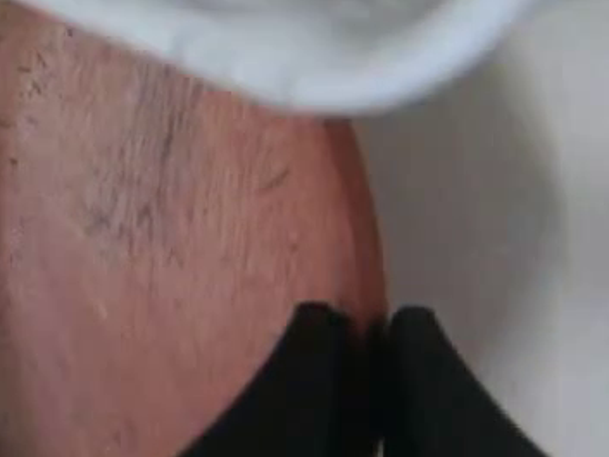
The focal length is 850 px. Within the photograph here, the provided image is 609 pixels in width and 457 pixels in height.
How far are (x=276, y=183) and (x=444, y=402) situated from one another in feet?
0.196

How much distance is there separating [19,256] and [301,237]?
3.60 inches

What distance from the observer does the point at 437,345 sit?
0.342 ft

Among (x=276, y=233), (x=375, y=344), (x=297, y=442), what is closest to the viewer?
(x=297, y=442)

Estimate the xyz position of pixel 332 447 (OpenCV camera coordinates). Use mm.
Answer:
(3, 20, 81)

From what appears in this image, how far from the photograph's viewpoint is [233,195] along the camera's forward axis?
0.149 metres

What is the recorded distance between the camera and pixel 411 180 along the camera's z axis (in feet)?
0.541

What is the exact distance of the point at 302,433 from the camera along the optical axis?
3.28 inches

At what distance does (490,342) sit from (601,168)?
0.132 feet

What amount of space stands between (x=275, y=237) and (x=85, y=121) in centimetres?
5.9

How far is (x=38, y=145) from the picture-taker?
0.190 m

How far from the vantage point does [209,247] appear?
0.155 metres

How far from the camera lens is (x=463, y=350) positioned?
0.546ft

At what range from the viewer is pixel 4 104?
0.645 ft

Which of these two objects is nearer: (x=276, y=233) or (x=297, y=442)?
(x=297, y=442)

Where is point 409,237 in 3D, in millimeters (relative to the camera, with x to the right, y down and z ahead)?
(21, 2, 168)

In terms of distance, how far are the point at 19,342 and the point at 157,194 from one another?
0.065m

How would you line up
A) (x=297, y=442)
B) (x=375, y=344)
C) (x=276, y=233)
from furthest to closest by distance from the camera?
1. (x=276, y=233)
2. (x=375, y=344)
3. (x=297, y=442)

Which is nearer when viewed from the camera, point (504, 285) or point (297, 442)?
point (297, 442)

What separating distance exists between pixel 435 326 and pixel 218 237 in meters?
0.055

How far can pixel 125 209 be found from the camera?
0.172m

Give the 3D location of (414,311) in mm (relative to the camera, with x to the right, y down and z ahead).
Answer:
(15, 11, 115)
